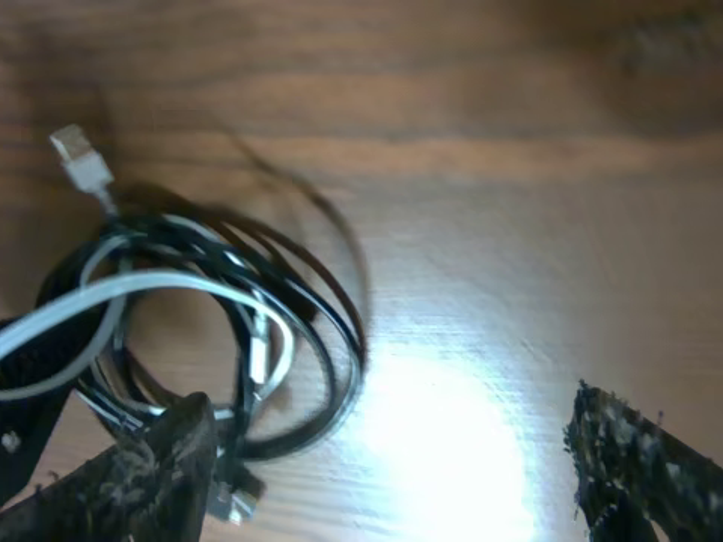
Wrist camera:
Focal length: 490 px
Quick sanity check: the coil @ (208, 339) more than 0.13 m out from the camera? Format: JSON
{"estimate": true}
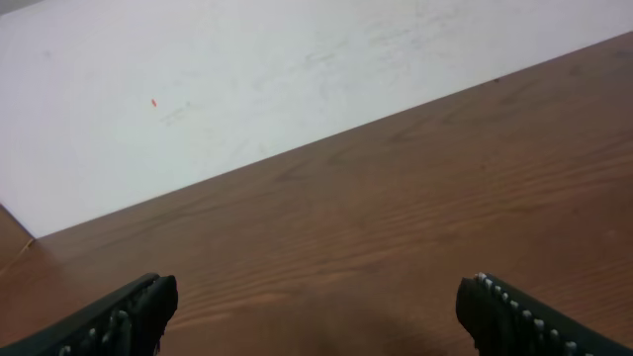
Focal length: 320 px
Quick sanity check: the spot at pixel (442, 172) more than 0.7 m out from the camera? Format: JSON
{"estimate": false}
